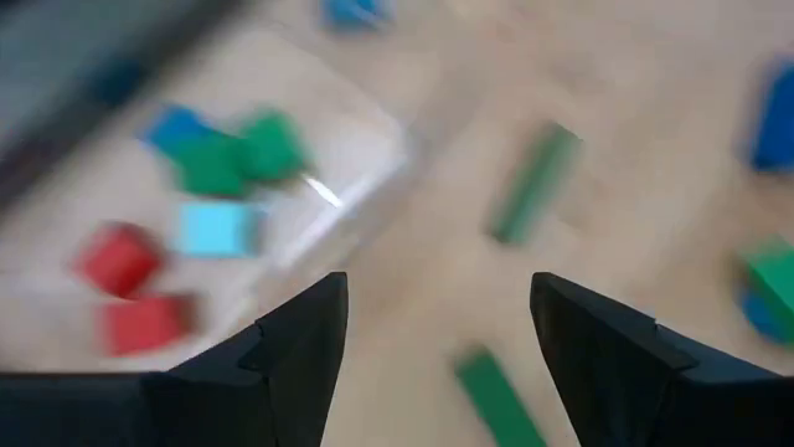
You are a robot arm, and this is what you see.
Operator: Relative to my fingertips, how far to the side is the small blue block at (218, 225)? Reply in plain English.
Robot: For the small blue block at (218, 225): 11.1 cm to the left.
Operator: Should you shift left or right to be lined up with the small green block at (274, 154)? Tell me briefly.
Robot: Left, judging by the image.
Operator: Distance the end effector must still advance to draw even with the small blue block at (218, 225)? Tell me briefly.
Robot: 11.3 cm ahead.
Operator: Does the TCP fall short of the small green block at (274, 154) after 8 cm along its heading?
Robot: yes
